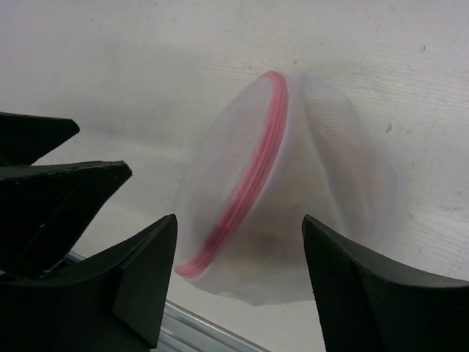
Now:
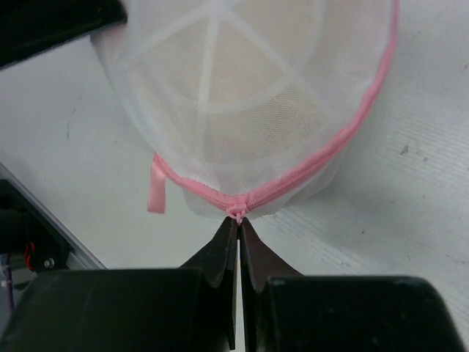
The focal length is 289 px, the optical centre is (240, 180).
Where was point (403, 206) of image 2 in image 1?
[398, 175]
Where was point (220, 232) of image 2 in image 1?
on the gripper
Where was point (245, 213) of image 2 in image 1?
moved
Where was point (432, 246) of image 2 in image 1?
[428, 201]
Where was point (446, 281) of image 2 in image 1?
[445, 227]
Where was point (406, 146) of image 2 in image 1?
[389, 125]
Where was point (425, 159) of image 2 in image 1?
[407, 132]
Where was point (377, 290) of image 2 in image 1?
on the gripper
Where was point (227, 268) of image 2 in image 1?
on the gripper
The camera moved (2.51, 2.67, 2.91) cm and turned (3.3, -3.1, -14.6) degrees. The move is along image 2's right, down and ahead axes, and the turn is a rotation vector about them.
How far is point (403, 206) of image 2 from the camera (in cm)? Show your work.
In image 1: (398, 175)
Lens distortion: small
Without the rotation = (398, 175) rotated by (-3.3, 3.1, 14.6) degrees = (413, 235)
Shift in y = 235 - 206 = 29 px
Pixels from centre = 235 - 180 = 55 px
Depth = (focal length * move down - pixels from centre * move ahead) / shift = (289 * 2.67 - 55 * 2.91) / 29 = (771.63 - 160.05) / 29 = 611.58 / 29 = 21.1 cm
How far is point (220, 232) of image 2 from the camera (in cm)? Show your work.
In image 1: it moves with the camera, so can't triangulate
Depth by eye ≈ 11.8 cm
